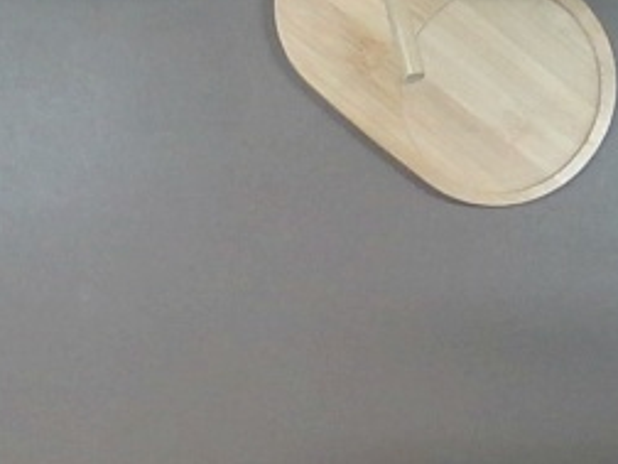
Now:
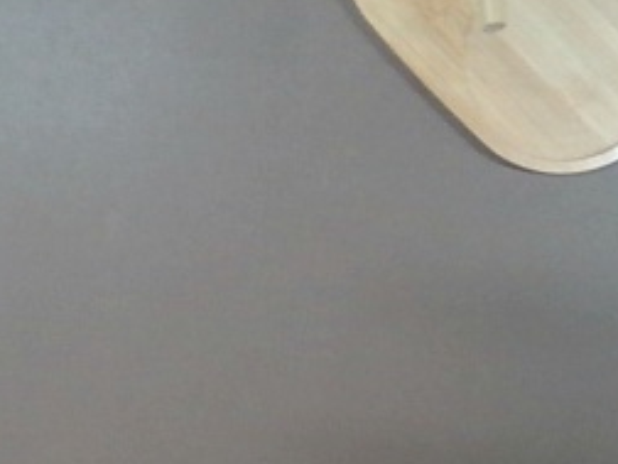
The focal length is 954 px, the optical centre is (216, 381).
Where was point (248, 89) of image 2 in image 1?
[201, 156]
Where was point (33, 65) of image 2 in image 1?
out of view
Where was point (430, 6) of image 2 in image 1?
[363, 61]
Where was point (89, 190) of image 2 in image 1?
[58, 266]
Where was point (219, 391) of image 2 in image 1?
[203, 447]
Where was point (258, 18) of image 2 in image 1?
[203, 89]
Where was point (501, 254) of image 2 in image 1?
[459, 287]
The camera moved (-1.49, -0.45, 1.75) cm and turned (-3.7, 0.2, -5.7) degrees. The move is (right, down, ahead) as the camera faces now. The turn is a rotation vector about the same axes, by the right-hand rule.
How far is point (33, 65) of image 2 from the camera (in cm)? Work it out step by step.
Match in image 1: out of view, so can't triangulate
Estimated depth ≈ 55.9 cm
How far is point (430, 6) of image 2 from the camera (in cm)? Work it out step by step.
Match in image 1: (363, 61)
Lens distortion: small
Without the rotation = (363, 61) rotated by (3.7, -0.2, 5.7) degrees = (398, 8)
Shift in x = 398 - 430 = -32 px
Pixels from centre = 398 - 216 = 182 px
Depth = (focal length × move right - pixels from centre × move ahead) / shift = (954 × (-1.49) - 182 × 1.75) / (-32) = (-1421.46 - 318.5) / (-32) = -1739.96 / (-32) = 54.4 cm
